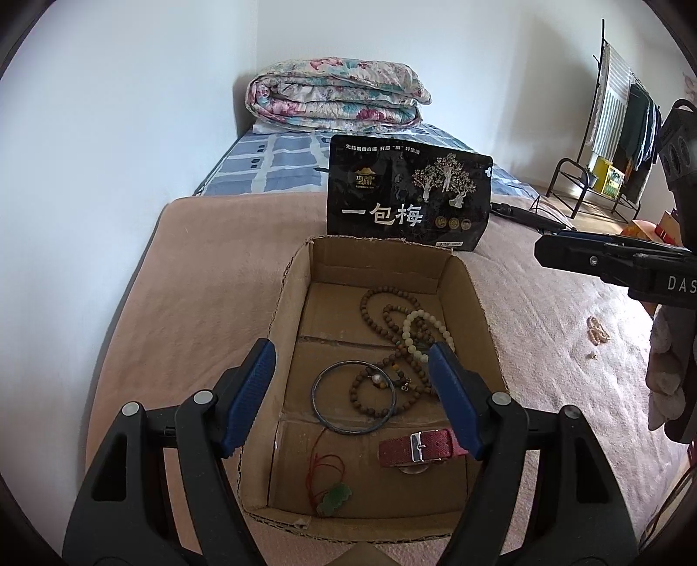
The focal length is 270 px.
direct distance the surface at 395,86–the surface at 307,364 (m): 1.037
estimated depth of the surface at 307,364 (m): 0.232
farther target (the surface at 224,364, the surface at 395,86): surface at 395,86
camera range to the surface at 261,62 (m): 1.034
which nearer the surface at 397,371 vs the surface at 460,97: surface at 397,371
